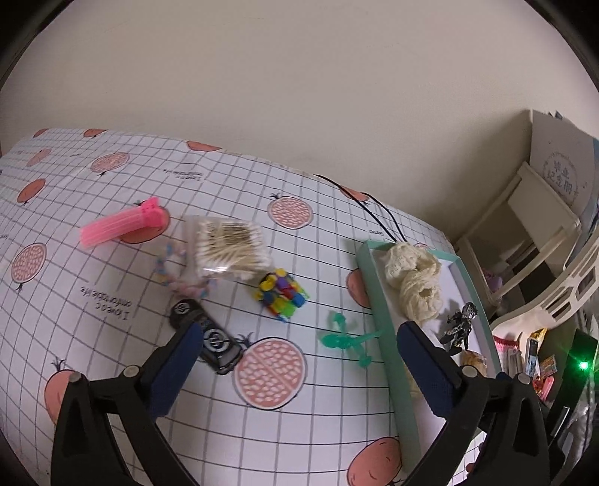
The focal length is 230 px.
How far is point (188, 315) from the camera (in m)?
0.166
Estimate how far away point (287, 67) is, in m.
0.283
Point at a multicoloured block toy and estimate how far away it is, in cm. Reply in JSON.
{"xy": [279, 294], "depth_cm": 19.6}
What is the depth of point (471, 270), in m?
0.446
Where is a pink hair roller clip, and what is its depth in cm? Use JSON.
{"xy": [146, 215], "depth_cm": 20.5}
